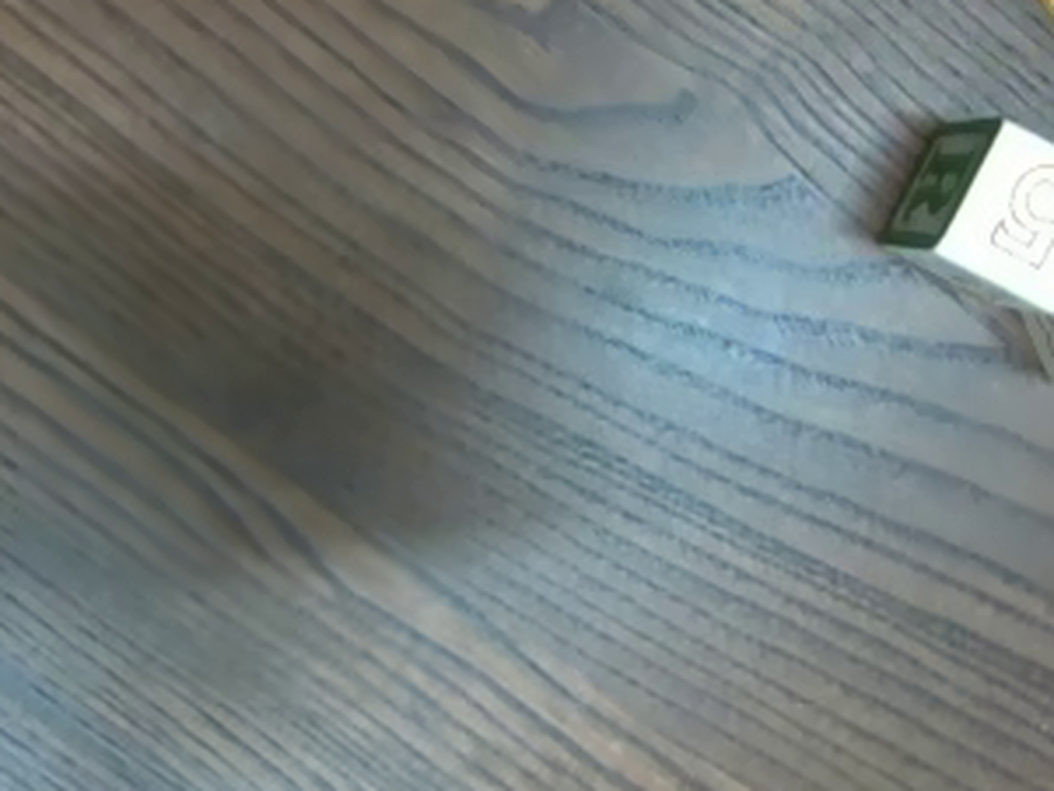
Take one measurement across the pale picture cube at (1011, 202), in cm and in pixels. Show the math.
Actual size ~ 3.1 cm
Edges: (970, 286), (1042, 142)
Size in the image = sqrt((1042 - 970)**2 + (286 - 142)**2) = 161 px
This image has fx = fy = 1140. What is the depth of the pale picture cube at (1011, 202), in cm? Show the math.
Depth = focal length * actual size / size in the image = 1140 * 3.1 / 161 = 22.0 cm
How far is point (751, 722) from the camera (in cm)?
26.6
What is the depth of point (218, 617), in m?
0.256
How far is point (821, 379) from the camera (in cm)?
25.8
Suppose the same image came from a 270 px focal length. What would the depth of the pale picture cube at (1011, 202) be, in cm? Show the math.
Depth = focal length * actual size / size in the image = 270 * 3.1 / 161 = 5.2 cm
